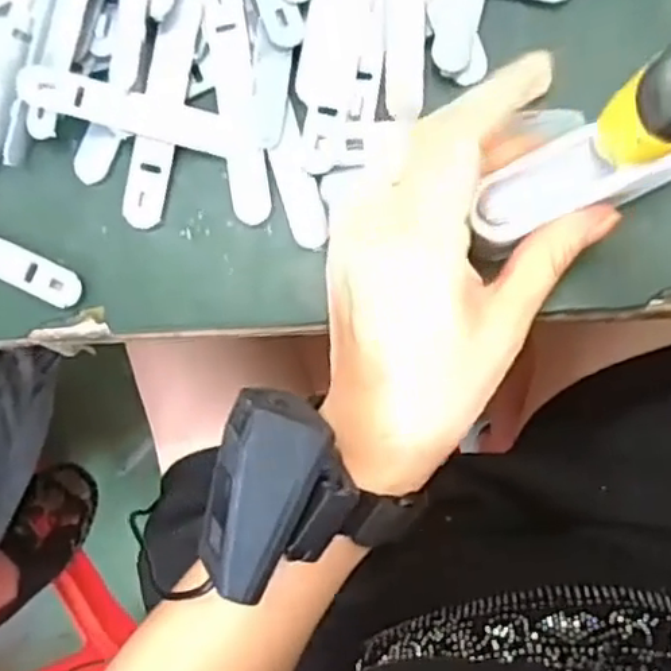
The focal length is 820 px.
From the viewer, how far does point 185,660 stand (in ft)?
1.040

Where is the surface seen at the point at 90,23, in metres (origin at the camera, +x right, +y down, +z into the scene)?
(-0.096, -0.120, 0.338)

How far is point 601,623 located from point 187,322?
0.668 feet

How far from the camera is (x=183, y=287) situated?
13.33 inches

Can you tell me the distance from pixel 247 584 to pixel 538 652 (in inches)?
4.58

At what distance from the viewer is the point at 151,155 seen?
33.9 cm

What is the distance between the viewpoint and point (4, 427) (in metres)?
0.601

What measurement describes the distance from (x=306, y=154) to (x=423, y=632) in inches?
7.83

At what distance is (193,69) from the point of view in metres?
0.343

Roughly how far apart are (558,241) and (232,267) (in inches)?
4.99

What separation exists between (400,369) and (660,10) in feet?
0.597

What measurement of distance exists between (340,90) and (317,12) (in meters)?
0.031

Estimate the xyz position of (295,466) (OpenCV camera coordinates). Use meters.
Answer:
(-0.013, 0.043, 0.262)

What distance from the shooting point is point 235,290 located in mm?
336

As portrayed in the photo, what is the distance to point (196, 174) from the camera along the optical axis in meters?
0.341

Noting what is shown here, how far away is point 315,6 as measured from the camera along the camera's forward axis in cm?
33.5

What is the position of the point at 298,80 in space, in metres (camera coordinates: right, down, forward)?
(-0.015, -0.097, 0.336)

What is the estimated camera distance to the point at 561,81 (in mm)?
341
